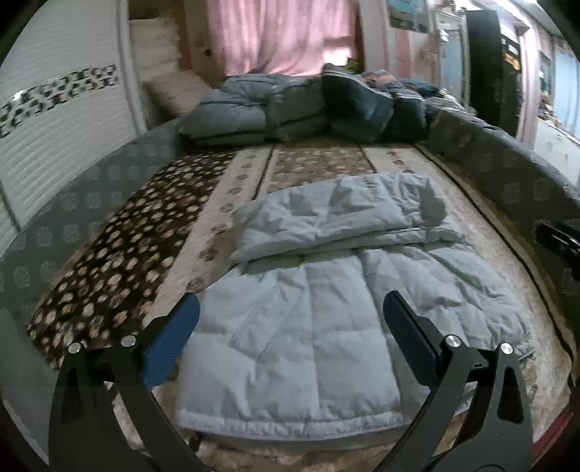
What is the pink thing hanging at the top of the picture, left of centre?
A curtain
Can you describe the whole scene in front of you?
A pale piece of cloth, partly folded over at its far end, is spread on a patterned surface with raised grey sides. Dark grey cushions or bundled fabric sit at the back, with a pink curtain behind them. A dark spotted fabric lies along the left side.
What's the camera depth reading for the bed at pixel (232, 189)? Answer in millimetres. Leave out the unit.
771
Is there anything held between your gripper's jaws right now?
No, the jaws are open and not holding anything.
